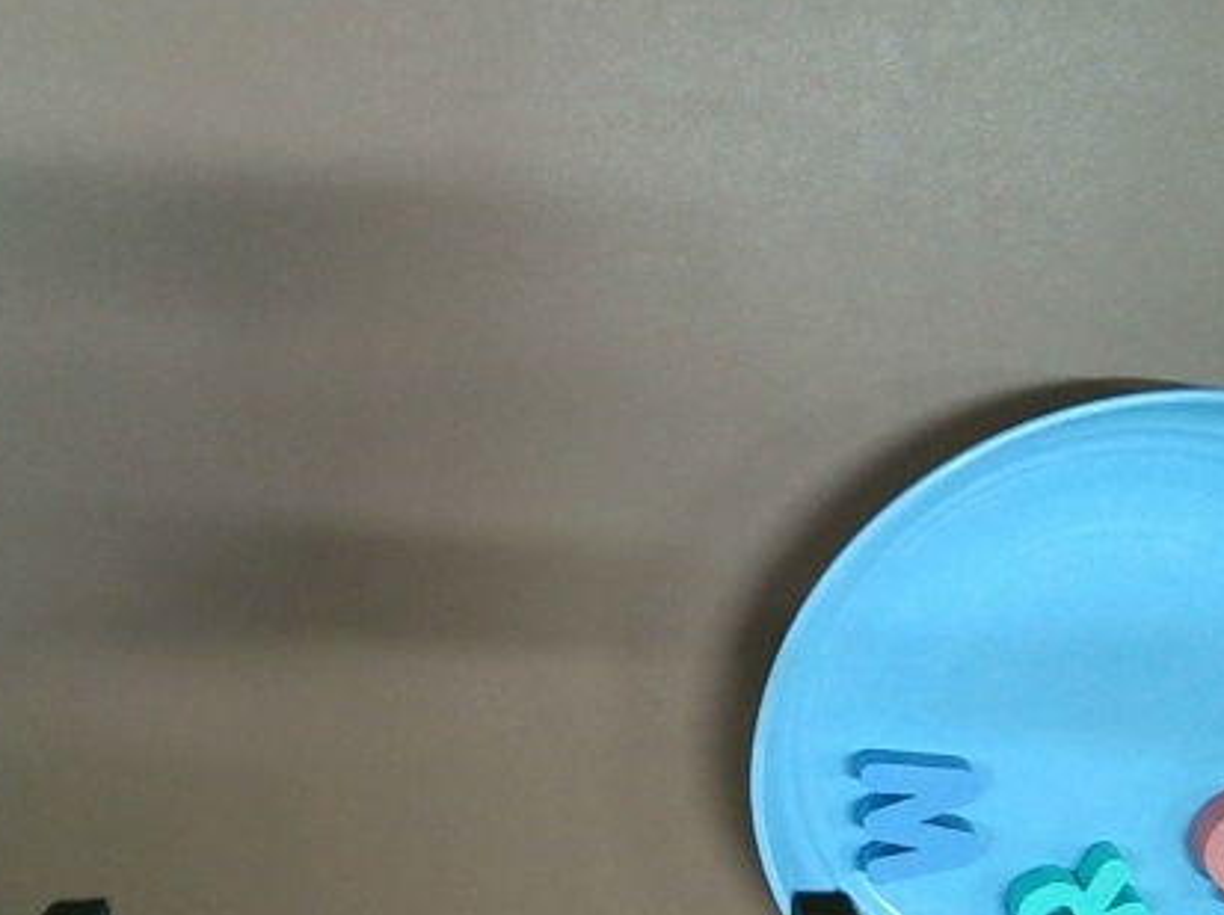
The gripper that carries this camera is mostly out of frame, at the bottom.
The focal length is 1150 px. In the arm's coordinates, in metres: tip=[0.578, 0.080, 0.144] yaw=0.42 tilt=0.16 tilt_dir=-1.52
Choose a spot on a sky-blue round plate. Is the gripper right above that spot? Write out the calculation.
Sky-blue round plate: pixel (1118, 549)
Where the gripper would land: (516, 571)
Gap right in the image ~ 0.155 m
Gap up in the image ~ 0.006 m
Image right, in the arm's axes = (cos(yaw), sin(yaw)) = (cos(0.42), sin(0.42)) = (0.913, 0.408)
Image up, in the arm's axes = (-sin(yaw), cos(yaw)) = (-0.408, 0.913)
Move = gap right * image right + gap up * image up = 0.155 * (0.913, 0.408) + 0.006 * (-0.408, 0.913) = (0.139, 0.069) m
New position = tip + move = (0.578, 0.080) + (0.139, 0.069) = (0.717, 0.149) m
Length of the move = sqrt(0.139**2 + 0.069**2) = 0.155 m
Lined up (within 0.02 m)? 0.155 >= 0.02, so no
